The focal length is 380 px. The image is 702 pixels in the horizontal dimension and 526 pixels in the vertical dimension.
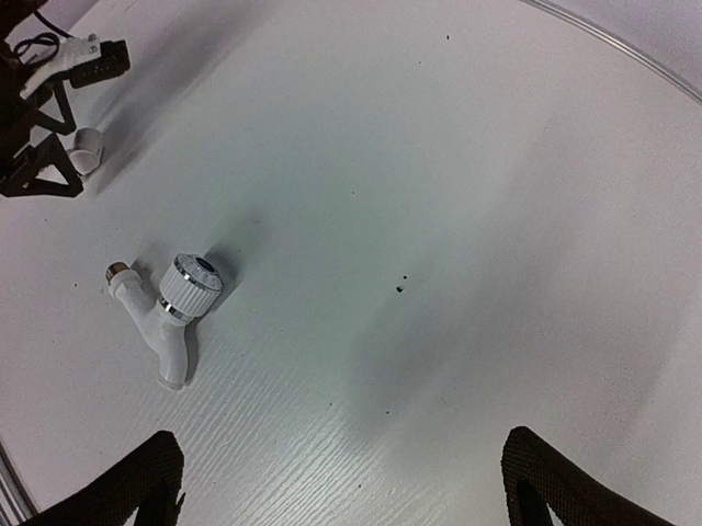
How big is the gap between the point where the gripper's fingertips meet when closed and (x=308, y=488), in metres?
0.148

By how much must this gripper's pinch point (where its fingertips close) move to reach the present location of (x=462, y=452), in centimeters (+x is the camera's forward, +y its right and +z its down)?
(10.5, 6.9, 6.1)

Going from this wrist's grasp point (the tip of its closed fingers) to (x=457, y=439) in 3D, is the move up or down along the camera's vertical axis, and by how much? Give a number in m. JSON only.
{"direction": "down", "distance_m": 0.053}

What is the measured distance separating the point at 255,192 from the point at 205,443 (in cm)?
18.5

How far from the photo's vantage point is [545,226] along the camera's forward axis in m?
0.225

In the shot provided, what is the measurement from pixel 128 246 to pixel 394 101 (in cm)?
24.8

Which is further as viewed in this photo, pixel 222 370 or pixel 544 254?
pixel 222 370

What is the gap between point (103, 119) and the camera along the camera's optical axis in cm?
34.7

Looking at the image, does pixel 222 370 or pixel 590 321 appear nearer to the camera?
pixel 590 321

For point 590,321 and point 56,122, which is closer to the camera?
point 590,321

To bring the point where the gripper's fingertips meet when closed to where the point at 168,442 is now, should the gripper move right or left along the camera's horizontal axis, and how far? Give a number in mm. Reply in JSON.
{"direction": "left", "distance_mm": 50}

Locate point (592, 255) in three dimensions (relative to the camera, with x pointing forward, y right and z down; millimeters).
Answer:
(213, 165, -5)

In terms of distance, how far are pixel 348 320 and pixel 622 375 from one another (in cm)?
18.4

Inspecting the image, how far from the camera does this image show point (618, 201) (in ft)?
0.715

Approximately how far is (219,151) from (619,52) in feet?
1.239

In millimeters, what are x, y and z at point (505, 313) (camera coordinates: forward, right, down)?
(216, 99, 30)

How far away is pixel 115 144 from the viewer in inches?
12.91

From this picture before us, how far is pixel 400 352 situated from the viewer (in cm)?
22.3

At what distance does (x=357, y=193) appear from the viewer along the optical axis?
0.843 ft

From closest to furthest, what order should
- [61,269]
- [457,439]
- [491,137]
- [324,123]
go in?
[457,439] < [491,137] < [324,123] < [61,269]

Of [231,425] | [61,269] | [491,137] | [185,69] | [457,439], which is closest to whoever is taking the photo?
[457,439]

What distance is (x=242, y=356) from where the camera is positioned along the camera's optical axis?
0.789ft

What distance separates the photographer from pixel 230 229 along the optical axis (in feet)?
0.882

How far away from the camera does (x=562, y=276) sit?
0.214 meters

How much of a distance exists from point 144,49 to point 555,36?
45.6 cm

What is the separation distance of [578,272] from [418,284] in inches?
4.23

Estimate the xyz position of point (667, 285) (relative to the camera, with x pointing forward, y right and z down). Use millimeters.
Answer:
(195, 225, 15)
